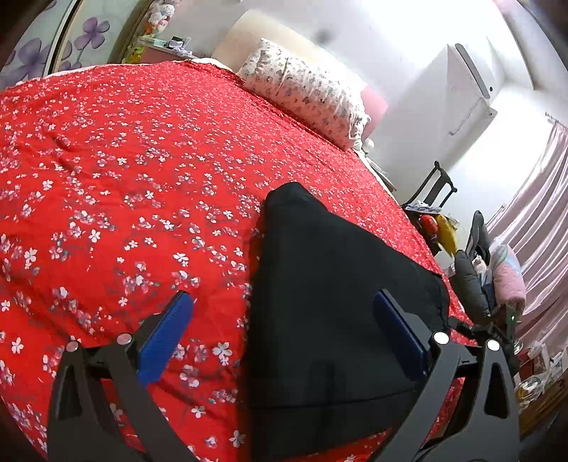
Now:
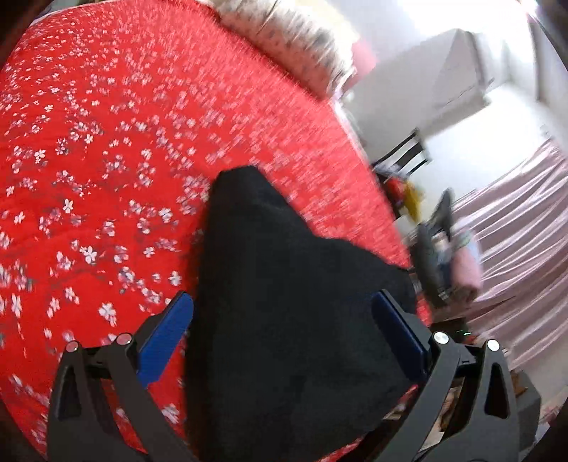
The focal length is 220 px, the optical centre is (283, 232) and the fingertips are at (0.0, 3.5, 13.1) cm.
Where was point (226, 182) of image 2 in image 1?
[275, 194]
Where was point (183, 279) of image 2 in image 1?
[247, 256]
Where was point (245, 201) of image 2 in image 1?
[294, 199]
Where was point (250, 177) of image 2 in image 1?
[295, 187]
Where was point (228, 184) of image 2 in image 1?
[277, 195]
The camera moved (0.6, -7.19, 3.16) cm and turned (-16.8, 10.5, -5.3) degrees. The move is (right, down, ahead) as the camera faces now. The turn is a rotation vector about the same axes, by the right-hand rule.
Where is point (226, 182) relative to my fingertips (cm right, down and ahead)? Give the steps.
Match in image 1: (275, 194)
Lens distortion: small
Corrected for the turn = (275, 194) rotated by (16.8, -10.5, 5.3) degrees = (238, 117)
Parallax in y = 117 - 182 = -65 px
Pixels from centre = 117 - 232 = -115 px
Depth = (focal length × move down - pixels from centre × move ahead) / parallax = (220 × (-7.19) - (-115) × 3.16) / (-65) = (-1581.8 - (-363.4)) / (-65) = -1218.4 / (-65) = 18.7 cm
Right of the camera ≈ -5.1 cm
Down from the camera ≈ -4.5 cm
From the fingertips = (right, down, depth) - fingertips = (-5.1, -4.5, 18.7) - (0.0, 3.5, 13.1) = (-5.1, -8.0, 5.6) cm
If I closed now, would that point be between the fingertips? no
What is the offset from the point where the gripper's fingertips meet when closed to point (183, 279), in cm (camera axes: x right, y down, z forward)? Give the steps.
Match in image 1: (247, 256)
Lens distortion: small
Corrected for the turn = (247, 256) rotated by (16.8, -10.5, 5.3) degrees = (204, 185)
Parallax in y = 185 - 279 = -94 px
Pixels from centre = 185 - 232 = -47 px
Depth = (focal length × move down - pixels from centre × move ahead) / parallax = (220 × (-7.19) - (-47) × 3.16) / (-94) = (-1581.8 - (-148.52)) / (-94) = -1433.28 / (-94) = 15.2 cm
Right of the camera ≈ -7.6 cm
Down from the camera ≈ 3.5 cm
From the fingertips = (right, down, depth) - fingertips = (-7.6, 3.5, 15.2) - (0.0, 3.5, 13.1) = (-7.6, 0.0, 2.1) cm
If I closed now, would that point be between the fingertips? no
